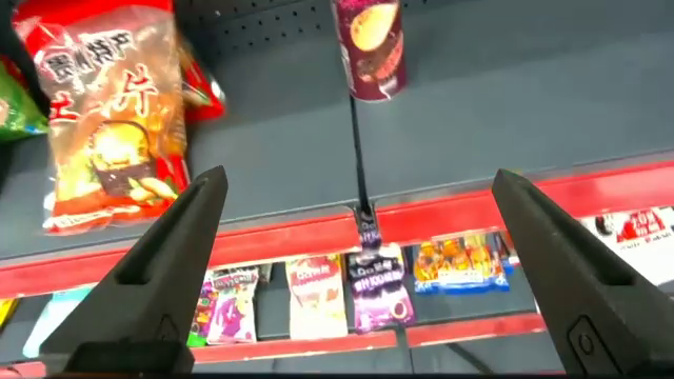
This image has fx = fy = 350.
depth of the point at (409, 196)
roughly 28.8 centimetres
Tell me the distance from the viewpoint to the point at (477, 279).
roughly 61.5 centimetres
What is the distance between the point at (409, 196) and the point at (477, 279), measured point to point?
roughly 40.3 centimetres
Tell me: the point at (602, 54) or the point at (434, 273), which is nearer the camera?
the point at (602, 54)
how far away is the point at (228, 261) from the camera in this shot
roughly 33.0 centimetres
